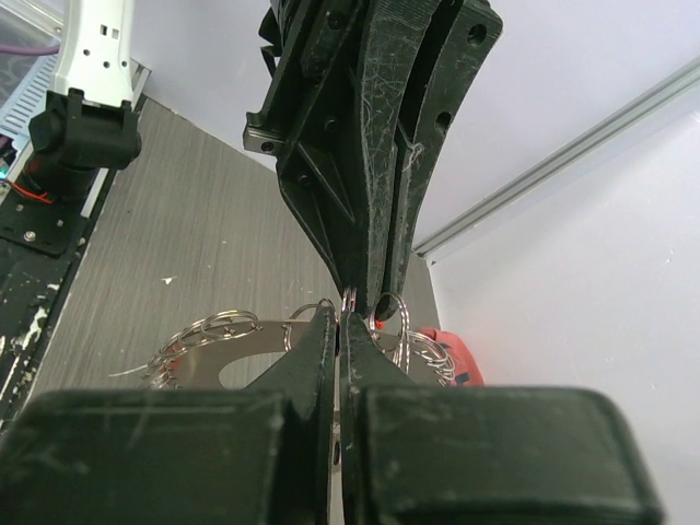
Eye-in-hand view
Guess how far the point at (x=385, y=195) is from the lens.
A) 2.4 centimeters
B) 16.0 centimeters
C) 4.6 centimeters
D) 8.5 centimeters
B
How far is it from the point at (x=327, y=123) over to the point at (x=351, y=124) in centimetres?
1.4 centimeters
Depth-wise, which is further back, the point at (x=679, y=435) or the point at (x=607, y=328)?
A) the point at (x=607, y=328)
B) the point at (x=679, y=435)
A
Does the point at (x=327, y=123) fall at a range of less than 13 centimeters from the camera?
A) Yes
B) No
B
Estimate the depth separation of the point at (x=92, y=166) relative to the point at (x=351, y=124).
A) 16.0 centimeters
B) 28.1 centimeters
B
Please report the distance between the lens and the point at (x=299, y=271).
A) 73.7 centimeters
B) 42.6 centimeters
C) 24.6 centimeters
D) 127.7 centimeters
A
